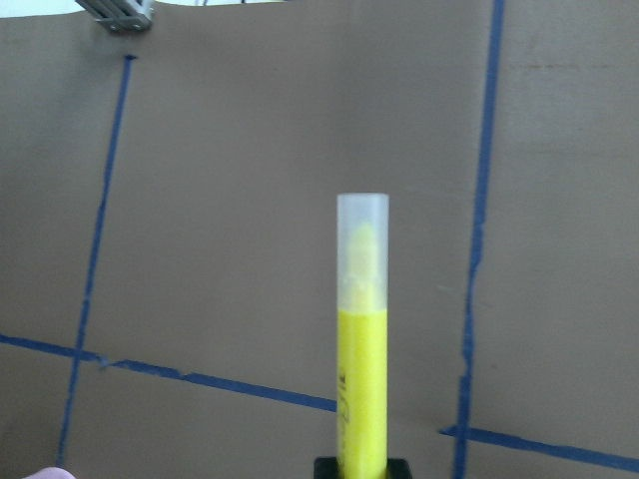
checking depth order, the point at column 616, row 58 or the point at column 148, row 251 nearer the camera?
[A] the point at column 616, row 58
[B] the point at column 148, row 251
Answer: [A] the point at column 616, row 58
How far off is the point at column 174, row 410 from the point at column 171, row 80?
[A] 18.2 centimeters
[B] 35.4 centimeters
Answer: [B] 35.4 centimeters
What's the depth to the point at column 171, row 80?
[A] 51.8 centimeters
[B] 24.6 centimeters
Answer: [A] 51.8 centimeters
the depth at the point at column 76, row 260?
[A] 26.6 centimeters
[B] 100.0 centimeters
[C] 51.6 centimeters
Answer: [C] 51.6 centimeters
